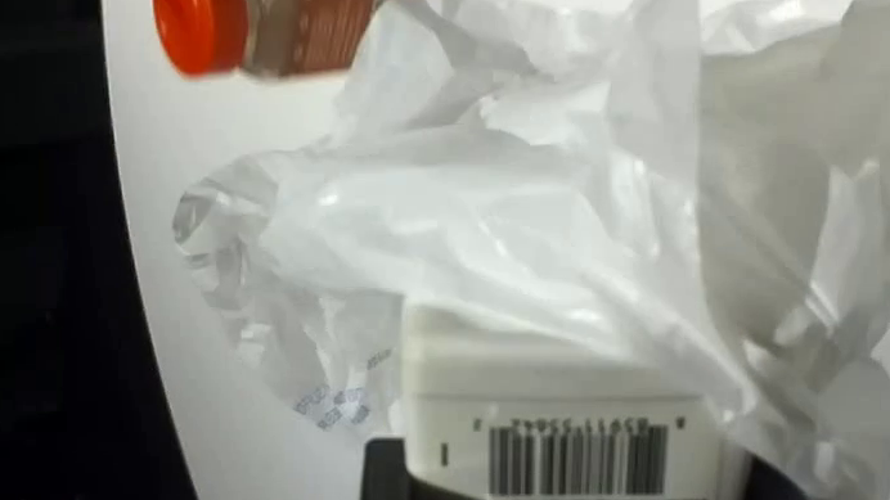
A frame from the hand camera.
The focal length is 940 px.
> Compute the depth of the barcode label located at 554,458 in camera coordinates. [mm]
around 144mm
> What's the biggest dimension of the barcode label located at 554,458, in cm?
around 2.6cm
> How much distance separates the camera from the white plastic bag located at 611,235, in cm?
around 13.6cm
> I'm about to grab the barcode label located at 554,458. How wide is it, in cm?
around 1.1cm
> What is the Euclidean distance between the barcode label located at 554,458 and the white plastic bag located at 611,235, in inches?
around 1.4in
